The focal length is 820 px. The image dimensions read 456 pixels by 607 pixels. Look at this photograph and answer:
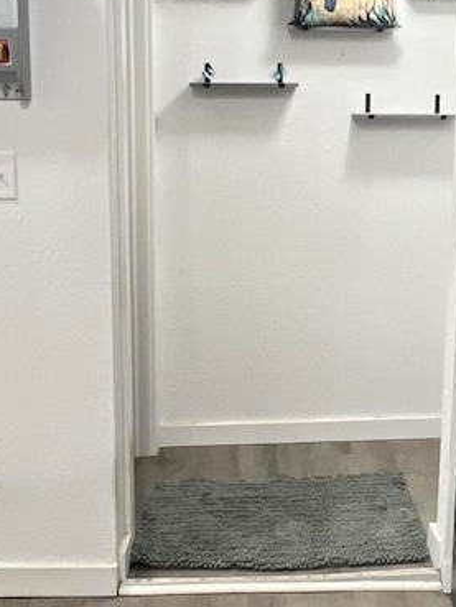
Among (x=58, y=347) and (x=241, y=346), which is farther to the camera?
(x=241, y=346)

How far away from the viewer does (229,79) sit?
10.6ft

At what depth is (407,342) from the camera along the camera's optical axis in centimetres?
348

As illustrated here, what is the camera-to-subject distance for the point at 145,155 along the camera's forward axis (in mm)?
3197

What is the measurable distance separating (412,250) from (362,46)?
0.88m

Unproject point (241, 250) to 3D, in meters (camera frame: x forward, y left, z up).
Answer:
(3.40, -0.06, 0.22)

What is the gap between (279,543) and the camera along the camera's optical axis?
270cm

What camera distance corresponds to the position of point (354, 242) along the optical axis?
134 inches

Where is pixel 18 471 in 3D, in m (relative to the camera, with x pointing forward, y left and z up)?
(2.42, 0.57, -0.46)

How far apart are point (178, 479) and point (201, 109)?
144cm

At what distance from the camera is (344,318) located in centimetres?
346

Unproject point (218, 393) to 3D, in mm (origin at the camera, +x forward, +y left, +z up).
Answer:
(3527, 30, -373)

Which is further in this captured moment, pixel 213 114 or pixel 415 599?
pixel 213 114

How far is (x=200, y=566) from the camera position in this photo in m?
2.59

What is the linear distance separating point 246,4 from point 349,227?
1.00 metres

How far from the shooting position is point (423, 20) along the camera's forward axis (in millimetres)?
3171

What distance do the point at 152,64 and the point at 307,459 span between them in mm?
1691

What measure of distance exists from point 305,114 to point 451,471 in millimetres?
1580

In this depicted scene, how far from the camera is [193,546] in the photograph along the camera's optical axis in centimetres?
268

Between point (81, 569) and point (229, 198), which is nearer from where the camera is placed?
point (81, 569)

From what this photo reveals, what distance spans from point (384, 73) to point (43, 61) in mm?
1570
